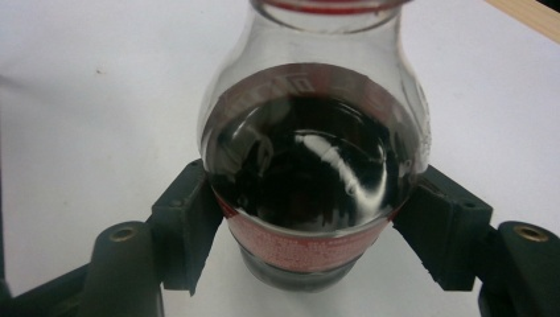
1. How much distance separates the camera from the surface at (176, 206)? A rough figure will do. Tell me briefly.
It's about 70 mm away.
2. The surface at (367, 237) and the surface at (132, 167): how much farther off is the second one? A rough figure will do. Tell me briefly.
The surface at (132, 167) sits 127 mm further back.
3. Determine the additional camera distance of the surface at (189, 23) over the surface at (284, 107). A rough figure will do. Tell me briefly.
By about 223 mm.
4. Tell me the distance between the camera and the surface at (180, 280). A rough figure will do. Tell me briefly.
Estimated at 73 mm.
5. What's the distance from my viewpoint to the surface at (309, 175)? A rough figure will do. Tell me briefly.
About 71 mm from the camera.
6. How distant is the surface at (309, 175) from the surface at (367, 237)? A rough figure will do. Tell me briefly.
Roughly 25 mm.
